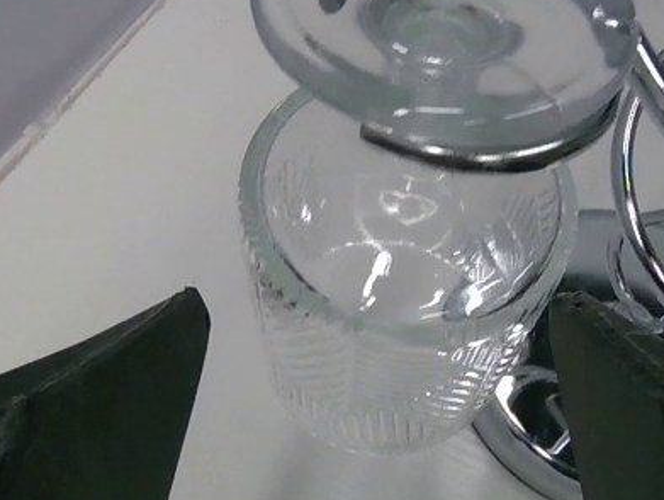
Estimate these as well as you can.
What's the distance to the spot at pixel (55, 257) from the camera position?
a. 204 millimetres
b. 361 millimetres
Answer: b.
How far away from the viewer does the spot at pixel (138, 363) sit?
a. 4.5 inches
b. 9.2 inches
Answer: a.
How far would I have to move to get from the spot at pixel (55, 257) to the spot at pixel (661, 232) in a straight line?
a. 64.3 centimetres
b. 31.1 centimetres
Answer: b.
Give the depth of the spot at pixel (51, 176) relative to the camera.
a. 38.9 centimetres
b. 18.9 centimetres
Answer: a.
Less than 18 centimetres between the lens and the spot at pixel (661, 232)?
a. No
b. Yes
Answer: a.
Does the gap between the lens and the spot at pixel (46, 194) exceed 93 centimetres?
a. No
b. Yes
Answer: a.
